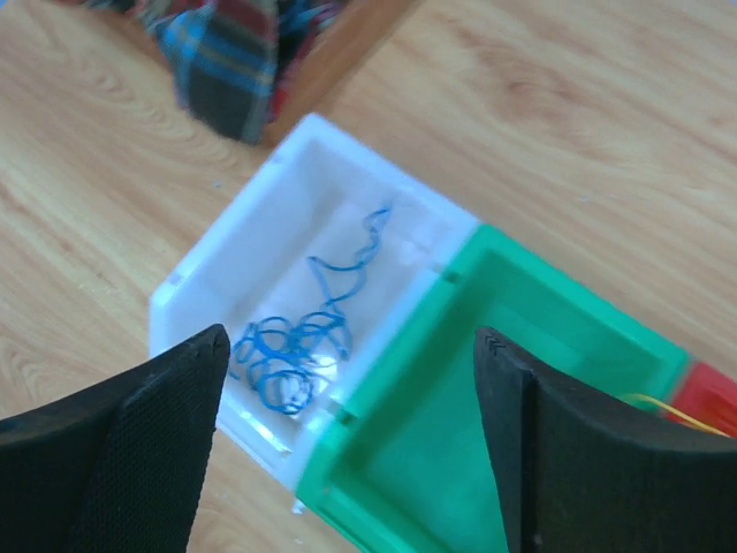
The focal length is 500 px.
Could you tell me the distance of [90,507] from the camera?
0.248 feet

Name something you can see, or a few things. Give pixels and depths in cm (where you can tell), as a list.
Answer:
- green bin (463, 392): 31.5 cm
- yellow cable (671, 409)
- blue cable (291, 347)
- white bin (222, 248): 28.0 cm

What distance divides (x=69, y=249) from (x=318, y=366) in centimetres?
21.4

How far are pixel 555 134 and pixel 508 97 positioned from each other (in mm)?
45

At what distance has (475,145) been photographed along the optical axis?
36.0 cm

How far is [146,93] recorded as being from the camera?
402 mm

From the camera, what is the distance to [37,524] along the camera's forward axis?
6.4 cm

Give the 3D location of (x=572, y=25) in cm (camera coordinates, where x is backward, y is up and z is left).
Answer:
(-37.7, 19.3, -15.8)

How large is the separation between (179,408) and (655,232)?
1.077 feet

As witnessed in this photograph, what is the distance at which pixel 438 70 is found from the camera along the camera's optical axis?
1.245 feet

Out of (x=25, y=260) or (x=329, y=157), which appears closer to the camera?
(x=329, y=157)

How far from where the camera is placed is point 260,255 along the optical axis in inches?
12.74

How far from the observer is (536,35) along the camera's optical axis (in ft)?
1.24

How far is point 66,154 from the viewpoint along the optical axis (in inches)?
15.57

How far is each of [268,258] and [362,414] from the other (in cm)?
13.8

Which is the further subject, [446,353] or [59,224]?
[59,224]

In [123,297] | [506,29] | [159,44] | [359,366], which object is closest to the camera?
[359,366]

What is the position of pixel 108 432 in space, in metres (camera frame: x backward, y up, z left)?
(-0.081, -0.025, 0.042)
